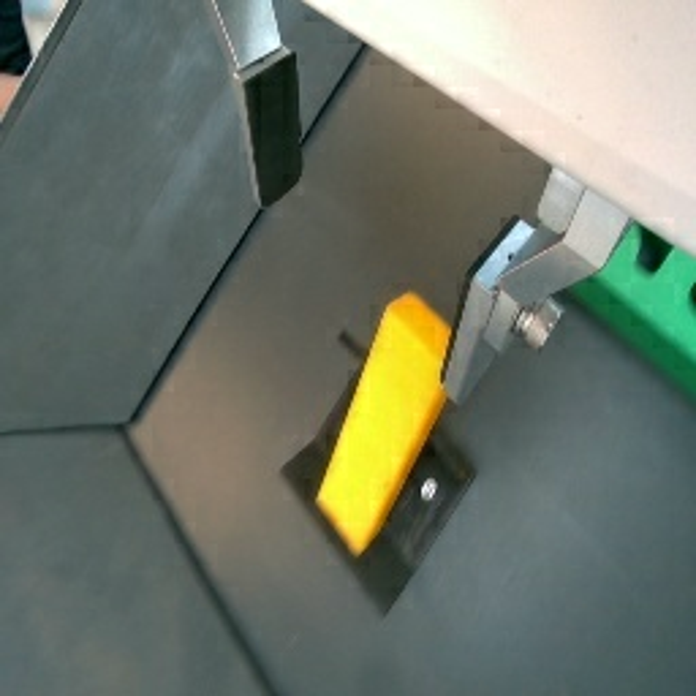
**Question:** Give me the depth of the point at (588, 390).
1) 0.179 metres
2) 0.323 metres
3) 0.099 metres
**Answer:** 2

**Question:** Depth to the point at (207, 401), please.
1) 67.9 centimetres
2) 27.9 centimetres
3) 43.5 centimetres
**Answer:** 3

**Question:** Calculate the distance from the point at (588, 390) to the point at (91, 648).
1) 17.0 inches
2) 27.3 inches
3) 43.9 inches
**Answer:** 1

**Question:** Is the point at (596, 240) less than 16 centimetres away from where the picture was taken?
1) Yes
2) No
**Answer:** 1

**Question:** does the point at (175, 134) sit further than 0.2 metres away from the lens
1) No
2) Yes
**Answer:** 2

